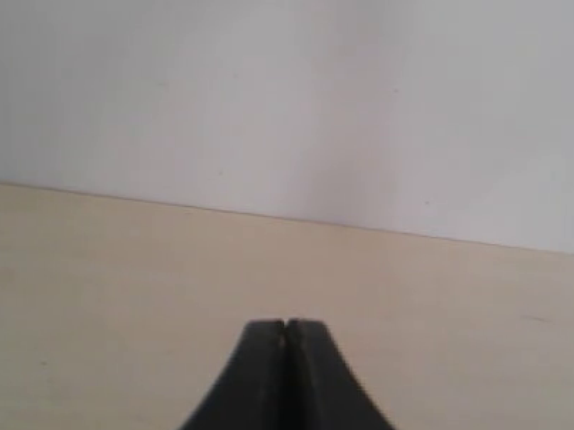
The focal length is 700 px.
- Measure the spot at pixel (x=446, y=358) to the plain white wall seen at (x=289, y=46), straight line. (in millimetres) No need to be exact.
- Somewhere around 314 mm.
- Estimate depth: the plain white wall seen at (x=289, y=46). (in millimetres) No need to be exact.
- Roughly 643 mm from the viewpoint.
- Range to the spot at pixel (x=532, y=310)? (in millimetres) No need to be exact.
- 740 mm.
- Distance of the spot at pixel (x=9, y=78) from the lens? (in millimetres) No need to be exact.
- Close to 596 mm.
- Need depth of the spot at pixel (x=446, y=358) from the camera. (in millimetres) No need to be exact.
- Estimated at 616 mm.
- Between the spot at pixel (x=282, y=205) and the spot at pixel (x=566, y=239), which is at greater depth?
- I'd go with the spot at pixel (x=566, y=239).
- Report the depth value at the spot at pixel (x=215, y=180). (in millimetres) No need to be exact.
- Approximately 705 mm.
